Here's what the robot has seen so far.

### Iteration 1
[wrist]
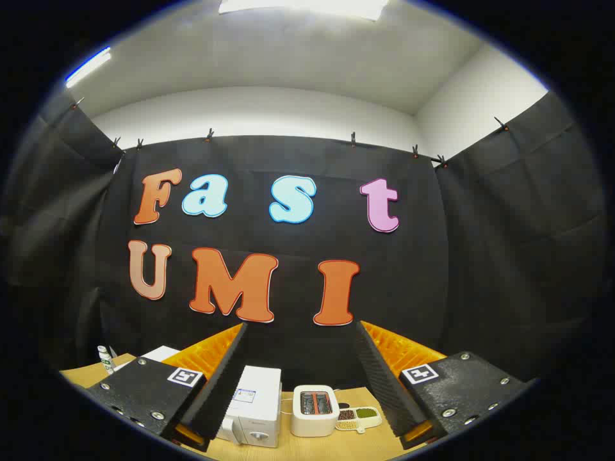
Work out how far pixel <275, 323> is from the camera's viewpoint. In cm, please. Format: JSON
{"answer_cm": 71.1}

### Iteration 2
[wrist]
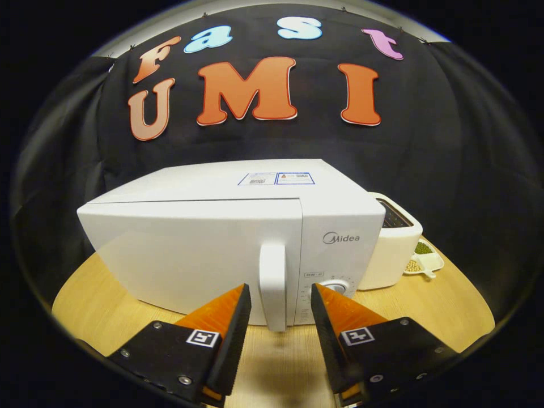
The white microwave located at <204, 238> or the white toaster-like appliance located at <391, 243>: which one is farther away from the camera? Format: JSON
{"answer": "white toaster-like appliance"}
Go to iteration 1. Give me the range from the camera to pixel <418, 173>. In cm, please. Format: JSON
{"answer_cm": 97.7}

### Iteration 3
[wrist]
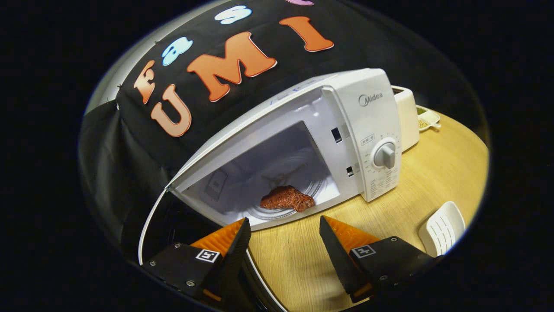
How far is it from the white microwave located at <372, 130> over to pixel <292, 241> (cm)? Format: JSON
{"answer_cm": 27.4}
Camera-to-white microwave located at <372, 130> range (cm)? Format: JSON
{"answer_cm": 13.4}

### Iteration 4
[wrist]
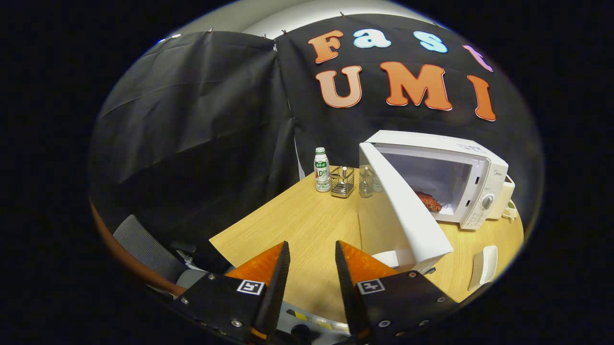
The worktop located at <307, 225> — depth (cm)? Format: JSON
{"answer_cm": 45.7}
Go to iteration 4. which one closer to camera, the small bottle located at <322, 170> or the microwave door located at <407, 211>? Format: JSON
{"answer": "microwave door"}
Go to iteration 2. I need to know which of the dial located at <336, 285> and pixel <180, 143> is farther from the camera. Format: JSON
{"answer": "pixel <180, 143>"}

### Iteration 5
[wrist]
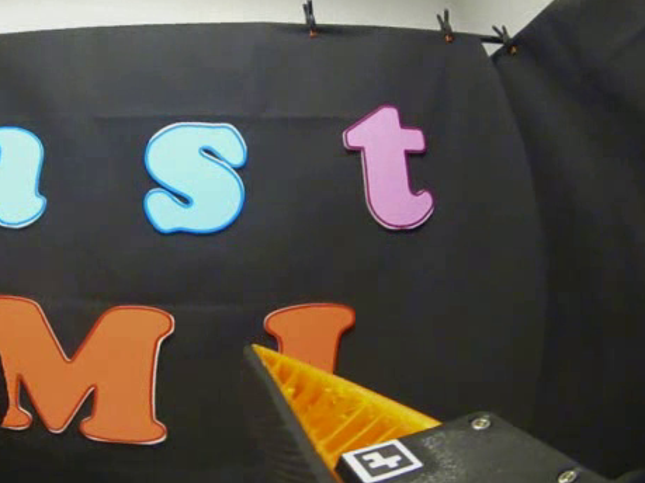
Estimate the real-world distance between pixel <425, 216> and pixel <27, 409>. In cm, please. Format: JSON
{"answer_cm": 81.3}
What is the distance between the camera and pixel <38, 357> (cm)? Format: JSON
{"answer_cm": 63.8}
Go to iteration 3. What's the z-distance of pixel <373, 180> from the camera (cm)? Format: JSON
{"answer_cm": 18.2}
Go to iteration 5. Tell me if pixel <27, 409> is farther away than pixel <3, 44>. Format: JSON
{"answer": false}
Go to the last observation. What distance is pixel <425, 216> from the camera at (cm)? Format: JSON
{"answer_cm": 89.3}
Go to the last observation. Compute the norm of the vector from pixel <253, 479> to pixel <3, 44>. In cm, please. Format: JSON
{"answer_cm": 115.0}
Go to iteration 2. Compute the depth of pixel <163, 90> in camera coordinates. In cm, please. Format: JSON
{"answer_cm": 52.7}
